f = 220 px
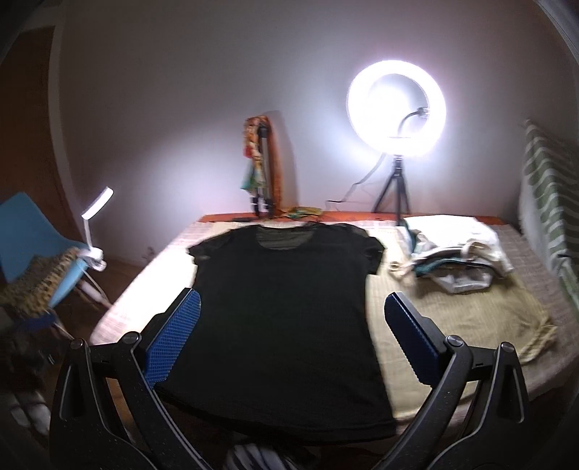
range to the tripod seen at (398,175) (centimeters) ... 58
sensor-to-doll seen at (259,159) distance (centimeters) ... 63
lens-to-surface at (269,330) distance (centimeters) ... 37
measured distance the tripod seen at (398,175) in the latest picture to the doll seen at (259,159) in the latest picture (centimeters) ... 41
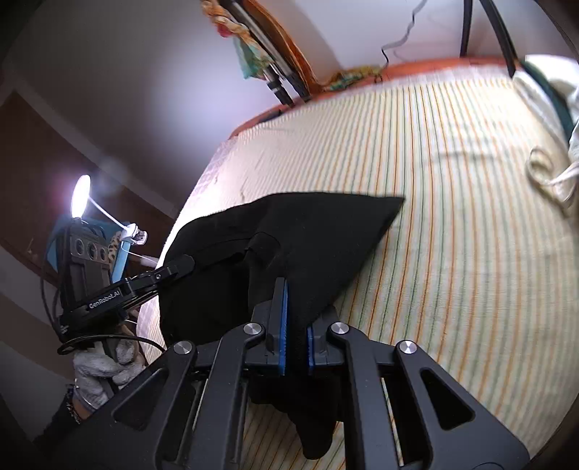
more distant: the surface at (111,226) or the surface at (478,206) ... surface at (111,226)
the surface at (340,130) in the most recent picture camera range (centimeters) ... 29
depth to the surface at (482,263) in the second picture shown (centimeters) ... 12
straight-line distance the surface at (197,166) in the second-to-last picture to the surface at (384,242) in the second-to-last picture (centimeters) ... 67
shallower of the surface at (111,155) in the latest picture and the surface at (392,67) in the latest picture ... surface at (392,67) in the latest picture
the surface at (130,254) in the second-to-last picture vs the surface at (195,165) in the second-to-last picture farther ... surface at (130,254) in the second-to-last picture
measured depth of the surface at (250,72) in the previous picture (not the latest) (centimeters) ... 53
